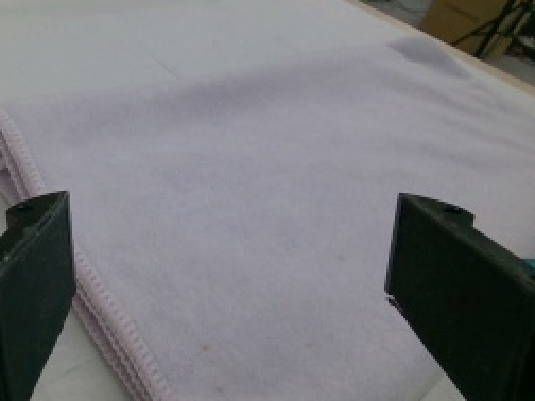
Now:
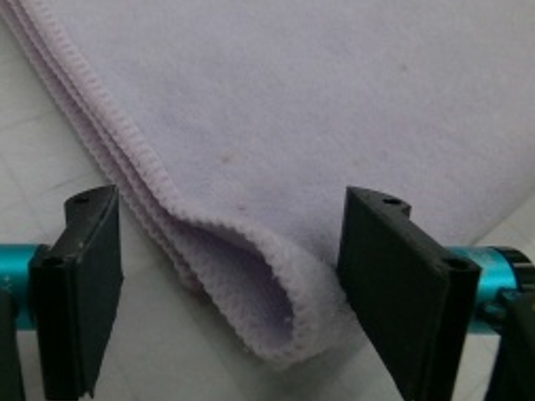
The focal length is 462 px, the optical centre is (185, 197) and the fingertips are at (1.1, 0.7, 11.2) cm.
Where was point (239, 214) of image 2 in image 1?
[217, 394]
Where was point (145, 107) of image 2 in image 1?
[140, 305]
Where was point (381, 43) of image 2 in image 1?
[322, 237]
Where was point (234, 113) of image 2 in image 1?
[210, 306]
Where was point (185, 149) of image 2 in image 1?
[173, 340]
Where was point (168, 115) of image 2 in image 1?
[159, 311]
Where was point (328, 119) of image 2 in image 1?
[284, 308]
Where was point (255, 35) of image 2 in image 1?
[227, 231]
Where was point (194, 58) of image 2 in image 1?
[177, 259]
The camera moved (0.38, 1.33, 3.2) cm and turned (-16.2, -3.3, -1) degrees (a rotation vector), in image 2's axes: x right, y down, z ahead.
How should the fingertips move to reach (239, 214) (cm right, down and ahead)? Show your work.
Same point in image 1: (217, 394)
Lens distortion: small
Without the rotation = (217, 394) rotated by (16.2, 3.3, 1) degrees = (239, 254)
Disparity in y = 254 - 214 = 40 px
Pixels from centre = 254 - 197 = 57 px
Depth = (focal length · move down - pixels from centre · move ahead) / disparity = (462 · 1.33 - 57 · 3.2) / 40 = (614.46 - 182.4) / 40 = 432.06 / 40 = 10.8 cm
Right of the camera = (x - centre x) · depth / focal length = (239 - 185) · 10.8 / 462 = 1.3 cm
Down from the camera = (y - centre y) · depth / focal length = (214 - 197) · 10.8 / 462 = 0.4 cm
From the fingertips = (right, down, depth) - fingertips = (1.3, 0.4, 10.8) - (1.1, 0.7, 11.2) = (0.2, -0.3, -0.4) cm
Between the fingers? yes
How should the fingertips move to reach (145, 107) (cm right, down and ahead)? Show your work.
Same point in image 1: (140, 305)
Lens distortion: small
Without the rotation = (140, 305) rotated by (16.2, 3.3, 1) degrees = (167, 172)
Disparity in y = 172 - 107 = 65 px
Pixels from centre = 172 - 197 = -25 px
Depth = (focal length · move down - pixels from centre · move ahead) / disparity = (462 · 1.33 - (-25) · 3.2) / 65 = (614.46 - (-80)) / 65 = 694.46 / 65 = 10.7 cm
Right of the camera = (x - centre x) · depth / focal length = (145 - 185) · 10.7 / 462 = -0.9 cm
Down from the camera = (y - centre y) · depth / focal length = (107 - 197) · 10.7 / 462 = -2.1 cm
From the fingertips = (right, down, depth) - fingertips = (-0.9, -2.1, 10.7) - (1.1, 0.7, 11.2) = (-2.0, -2.8, -0.5) cm
Between the fingers? no
